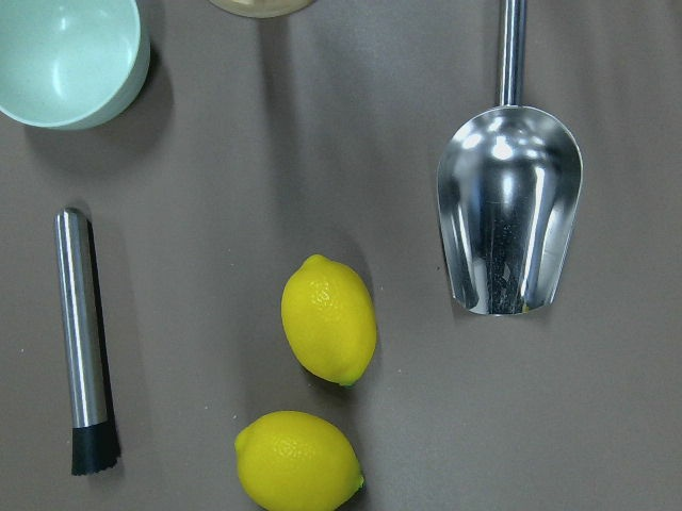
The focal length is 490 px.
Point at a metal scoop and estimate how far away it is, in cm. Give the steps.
Position in the image: (512, 212)
Edges: (442, 158), (581, 158)
Apparent size = 581 - 442 = 139 px
Physical size ~ 9.2 cm
Distance from the camera = focal length * physical size / apparent size = 490 * 9.2 / 139 = 32.4 cm
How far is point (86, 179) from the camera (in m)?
0.414
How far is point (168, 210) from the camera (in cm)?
40.4
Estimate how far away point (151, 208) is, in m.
0.406
